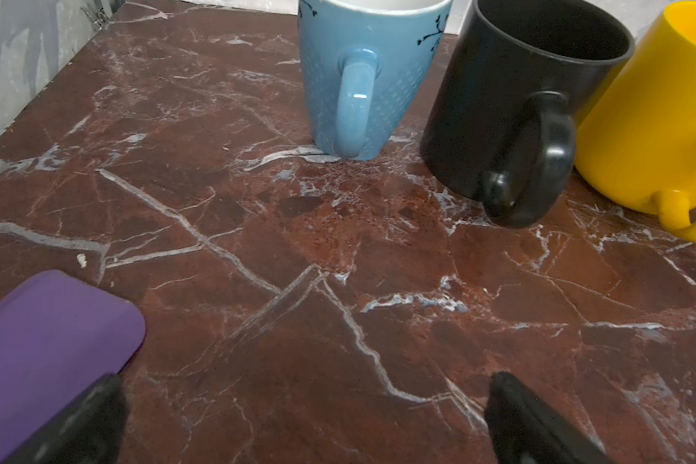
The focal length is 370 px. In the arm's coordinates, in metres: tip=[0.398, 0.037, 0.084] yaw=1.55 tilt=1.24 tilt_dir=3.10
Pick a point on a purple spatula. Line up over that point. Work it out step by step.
Purple spatula: pixel (8, 369)
Where the gripper would land: (294, 462)
Error right in the image ≈ -0.112 m
Error up in the image ≈ 0.025 m
Image right, in the arm's axes = (cos(yaw), sin(yaw)) = (cos(1.55), sin(1.55)) = (0.021, 1.000)
Image up, in the arm's axes = (-sin(yaw), cos(yaw)) = (-1.000, 0.021)
Move = error right × image right + error up × image up = -0.112 × (0.021, 1.000) + 0.025 × (-1.000, 0.021) = (-0.027, -0.111) m
Target = tip + move = (0.398, 0.037) + (-0.027, -0.111) = (0.371, -0.074) m
Distance to move = √((-0.027)² + (-0.111)²) = 0.114 m
Lined up to begin with (within 0.02 m)? 0.114 ≥ 0.02, so no
